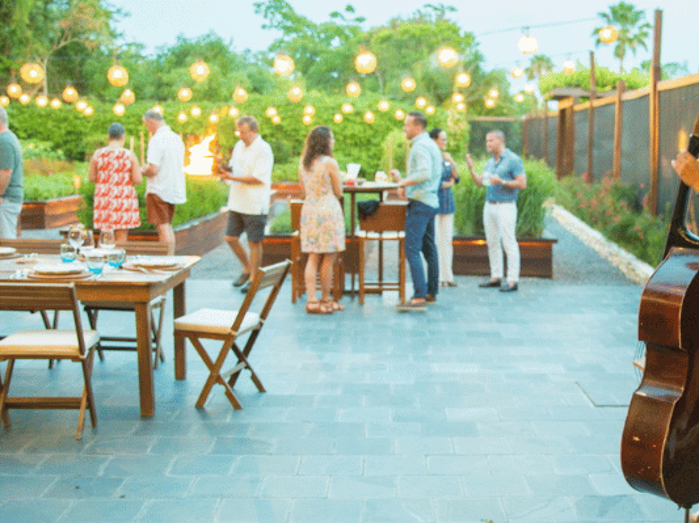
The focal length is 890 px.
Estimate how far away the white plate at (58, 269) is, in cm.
498.4
